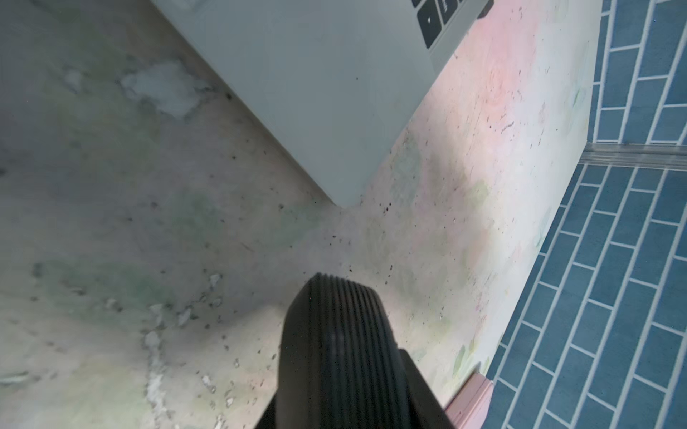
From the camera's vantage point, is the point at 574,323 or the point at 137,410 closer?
the point at 137,410

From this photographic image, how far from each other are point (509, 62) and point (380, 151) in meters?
0.18

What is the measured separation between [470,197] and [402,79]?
146 mm

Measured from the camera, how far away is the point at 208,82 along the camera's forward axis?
8.0 cm

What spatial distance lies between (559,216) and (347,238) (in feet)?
2.24

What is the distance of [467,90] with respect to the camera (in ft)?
0.60

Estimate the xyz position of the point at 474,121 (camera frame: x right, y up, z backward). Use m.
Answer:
(0.107, 0.079, -0.202)

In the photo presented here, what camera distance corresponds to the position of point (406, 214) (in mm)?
172

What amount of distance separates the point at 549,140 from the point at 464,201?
24.7 cm

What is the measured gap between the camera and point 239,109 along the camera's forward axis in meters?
0.09

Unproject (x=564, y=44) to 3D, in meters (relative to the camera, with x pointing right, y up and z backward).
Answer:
(0.266, 0.203, -0.295)

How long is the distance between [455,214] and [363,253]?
116mm

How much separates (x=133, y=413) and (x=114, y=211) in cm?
7.2

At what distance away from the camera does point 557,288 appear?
0.52 meters

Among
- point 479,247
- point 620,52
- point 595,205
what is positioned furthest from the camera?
point 595,205

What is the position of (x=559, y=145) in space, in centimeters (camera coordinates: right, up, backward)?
(35.6, 12.0, -40.4)

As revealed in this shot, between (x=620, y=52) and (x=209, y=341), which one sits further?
(x=620, y=52)

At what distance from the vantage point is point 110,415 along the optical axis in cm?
8.6

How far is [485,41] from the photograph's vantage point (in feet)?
0.59

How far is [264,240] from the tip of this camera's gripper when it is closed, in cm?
5.8

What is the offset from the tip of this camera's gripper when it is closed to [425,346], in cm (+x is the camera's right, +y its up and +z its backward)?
(8.1, -6.9, -15.5)

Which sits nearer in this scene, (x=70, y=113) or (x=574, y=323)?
(x=70, y=113)

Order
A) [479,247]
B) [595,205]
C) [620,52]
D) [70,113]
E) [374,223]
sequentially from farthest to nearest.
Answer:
1. [595,205]
2. [620,52]
3. [479,247]
4. [374,223]
5. [70,113]

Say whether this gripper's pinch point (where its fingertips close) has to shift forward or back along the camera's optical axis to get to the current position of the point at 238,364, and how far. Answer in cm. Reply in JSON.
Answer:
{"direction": "forward", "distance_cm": 1.9}

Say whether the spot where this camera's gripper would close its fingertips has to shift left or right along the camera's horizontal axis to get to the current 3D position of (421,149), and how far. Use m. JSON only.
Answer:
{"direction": "right", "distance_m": 0.050}

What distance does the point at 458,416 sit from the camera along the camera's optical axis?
13.44 inches

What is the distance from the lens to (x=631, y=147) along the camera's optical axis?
1.603ft
